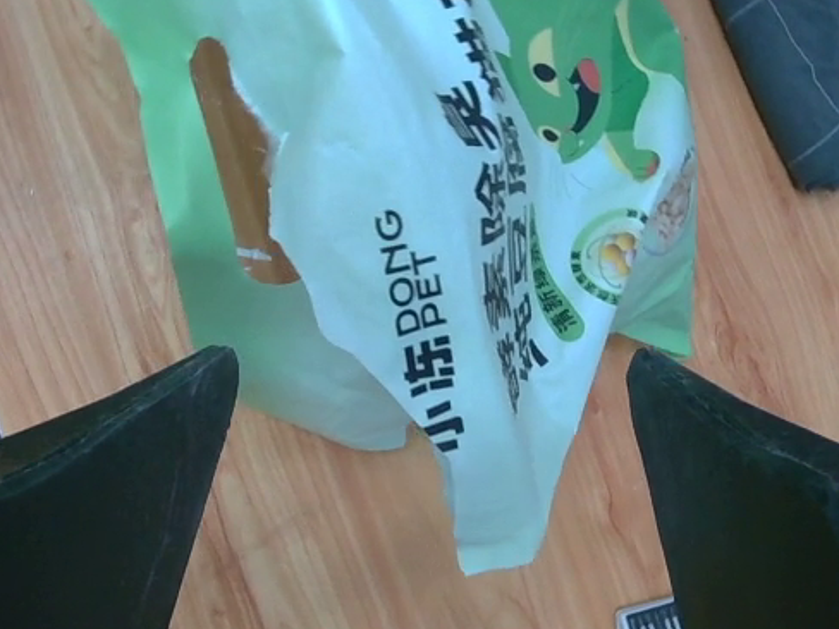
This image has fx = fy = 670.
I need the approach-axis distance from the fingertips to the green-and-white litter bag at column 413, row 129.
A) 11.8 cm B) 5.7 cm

B

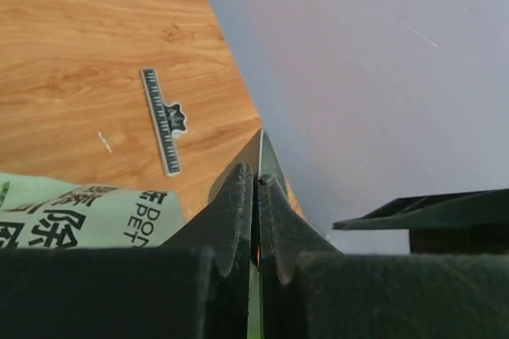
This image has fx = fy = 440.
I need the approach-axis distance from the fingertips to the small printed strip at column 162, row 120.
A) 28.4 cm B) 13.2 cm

A

